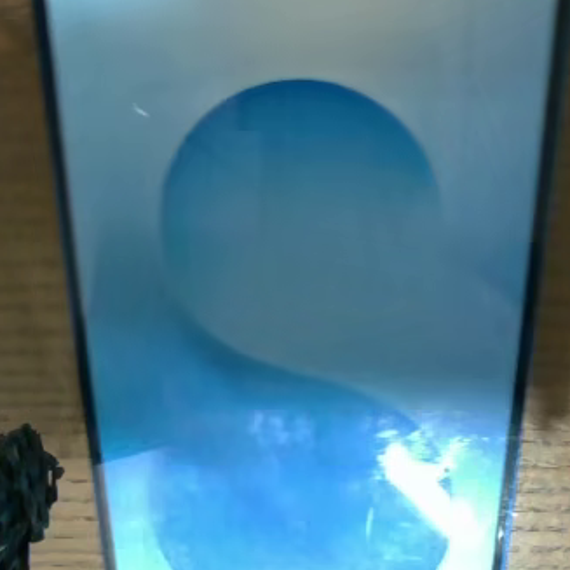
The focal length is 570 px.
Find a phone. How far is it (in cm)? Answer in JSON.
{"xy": [304, 108], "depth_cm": 8.7}
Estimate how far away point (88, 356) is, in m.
0.10
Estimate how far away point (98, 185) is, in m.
0.09
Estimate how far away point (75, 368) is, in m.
0.10
